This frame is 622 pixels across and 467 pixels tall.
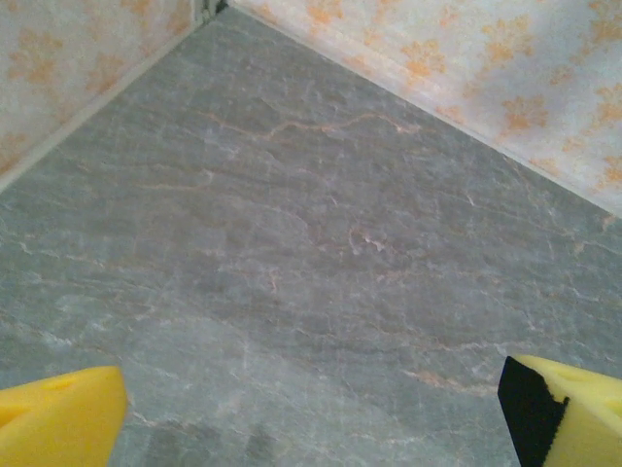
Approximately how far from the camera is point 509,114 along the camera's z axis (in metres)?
0.472

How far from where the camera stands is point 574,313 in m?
0.386

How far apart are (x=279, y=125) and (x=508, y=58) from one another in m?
0.270

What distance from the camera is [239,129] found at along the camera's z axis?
1.289 feet

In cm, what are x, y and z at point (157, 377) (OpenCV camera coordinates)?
(-10.5, 10.2, 27.0)

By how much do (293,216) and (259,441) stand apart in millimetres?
188

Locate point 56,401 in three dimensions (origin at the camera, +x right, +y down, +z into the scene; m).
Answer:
(-0.047, 0.031, 0.071)

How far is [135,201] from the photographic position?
1.078ft

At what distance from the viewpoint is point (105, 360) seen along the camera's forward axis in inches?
10.50

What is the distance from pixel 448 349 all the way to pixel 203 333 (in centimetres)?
20.9

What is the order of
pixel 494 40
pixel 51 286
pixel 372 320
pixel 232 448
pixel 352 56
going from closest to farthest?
pixel 232 448 → pixel 51 286 → pixel 372 320 → pixel 494 40 → pixel 352 56

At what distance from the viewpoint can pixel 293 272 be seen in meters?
0.333

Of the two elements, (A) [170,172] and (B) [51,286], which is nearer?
(B) [51,286]

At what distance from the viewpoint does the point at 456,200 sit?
16.52 inches

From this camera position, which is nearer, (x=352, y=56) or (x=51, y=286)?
(x=51, y=286)

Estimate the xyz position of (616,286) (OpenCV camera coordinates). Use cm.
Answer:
(34.3, 5.7, 41.8)

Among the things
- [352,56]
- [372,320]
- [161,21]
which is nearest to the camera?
[372,320]

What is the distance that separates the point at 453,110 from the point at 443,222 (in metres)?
0.180

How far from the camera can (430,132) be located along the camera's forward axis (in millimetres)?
462

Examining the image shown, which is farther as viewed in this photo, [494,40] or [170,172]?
[494,40]

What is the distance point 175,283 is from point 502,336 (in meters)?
0.297

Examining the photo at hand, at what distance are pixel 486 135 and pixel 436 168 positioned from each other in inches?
4.35

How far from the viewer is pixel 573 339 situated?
371mm
